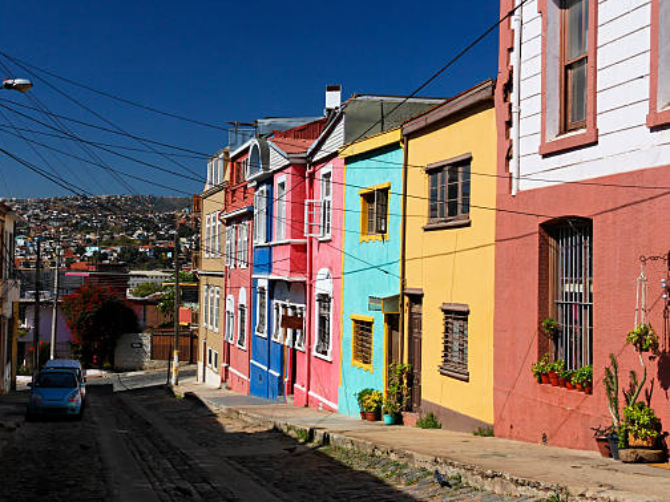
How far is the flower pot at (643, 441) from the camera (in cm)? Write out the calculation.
Edges: (627, 439), (655, 443)
Real size ≈ 31.3 cm
Size in the image = √((655 - 627)² + (443 - 439)²) = 28 px
Focal length ≈ 780 px
Depth = focal length · real size / size in the image = 780 · 31.3 / 28 = 871.9 cm
